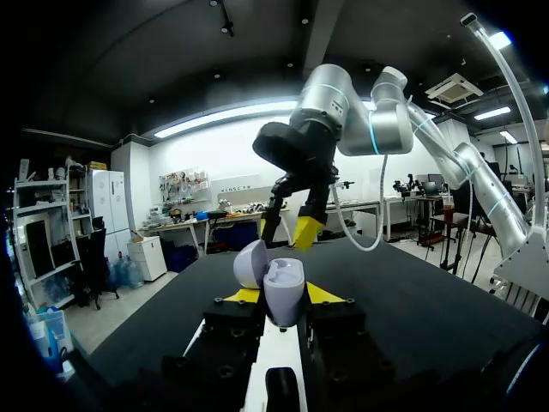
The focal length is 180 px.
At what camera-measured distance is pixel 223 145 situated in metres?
3.00

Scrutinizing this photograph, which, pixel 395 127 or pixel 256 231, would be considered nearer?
pixel 395 127

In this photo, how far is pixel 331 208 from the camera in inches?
89.65

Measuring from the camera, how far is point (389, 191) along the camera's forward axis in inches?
119.23

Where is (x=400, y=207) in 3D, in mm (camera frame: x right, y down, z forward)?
(2293, -179, 3174)

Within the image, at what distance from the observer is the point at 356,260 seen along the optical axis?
464mm

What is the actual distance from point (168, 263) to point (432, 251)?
409.7 cm

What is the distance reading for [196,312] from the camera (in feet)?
0.93

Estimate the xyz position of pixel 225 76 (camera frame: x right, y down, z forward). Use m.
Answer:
(-1.094, -2.448, 2.345)

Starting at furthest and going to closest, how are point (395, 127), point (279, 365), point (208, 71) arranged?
1. point (208, 71)
2. point (395, 127)
3. point (279, 365)

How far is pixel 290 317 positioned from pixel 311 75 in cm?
40.4

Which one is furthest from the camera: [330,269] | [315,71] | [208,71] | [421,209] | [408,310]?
[421,209]

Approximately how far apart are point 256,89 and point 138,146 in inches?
105.53

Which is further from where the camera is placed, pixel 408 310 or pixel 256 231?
pixel 256 231

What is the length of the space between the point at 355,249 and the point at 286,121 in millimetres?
3070

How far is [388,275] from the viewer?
0.34 m

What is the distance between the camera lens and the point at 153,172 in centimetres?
300.0

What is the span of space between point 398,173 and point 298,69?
2.70 m

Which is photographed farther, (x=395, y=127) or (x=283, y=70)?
(x=283, y=70)

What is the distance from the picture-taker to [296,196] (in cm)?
309.9

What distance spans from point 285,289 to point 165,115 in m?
3.85

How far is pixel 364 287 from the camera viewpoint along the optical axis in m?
0.32

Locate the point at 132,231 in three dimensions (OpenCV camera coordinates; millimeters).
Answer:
(-2298, 226, 1949)
